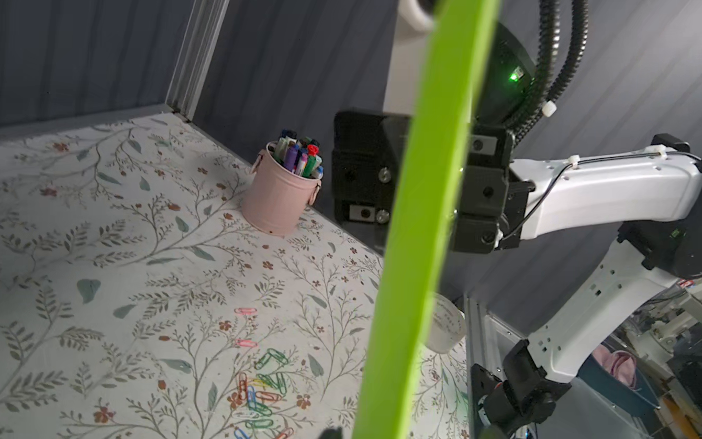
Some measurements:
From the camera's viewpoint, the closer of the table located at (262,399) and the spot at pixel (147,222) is the table located at (262,399).
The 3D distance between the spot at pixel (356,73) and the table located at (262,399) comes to 22 inches.
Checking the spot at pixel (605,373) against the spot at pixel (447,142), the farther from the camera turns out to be the spot at pixel (605,373).
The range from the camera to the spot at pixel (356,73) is 28 inches.
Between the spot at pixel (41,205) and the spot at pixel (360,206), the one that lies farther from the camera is the spot at pixel (41,205).
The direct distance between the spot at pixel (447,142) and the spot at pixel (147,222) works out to 21 inches.
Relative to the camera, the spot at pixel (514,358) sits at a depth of 19 inches.
